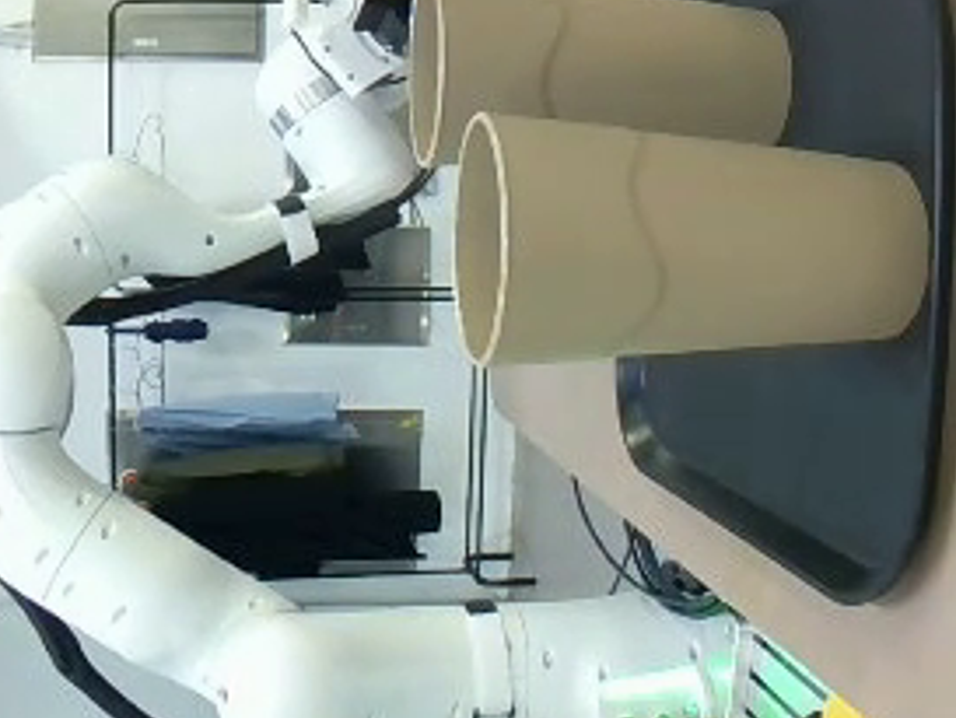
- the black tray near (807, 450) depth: 50.8cm
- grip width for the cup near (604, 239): 7.2cm
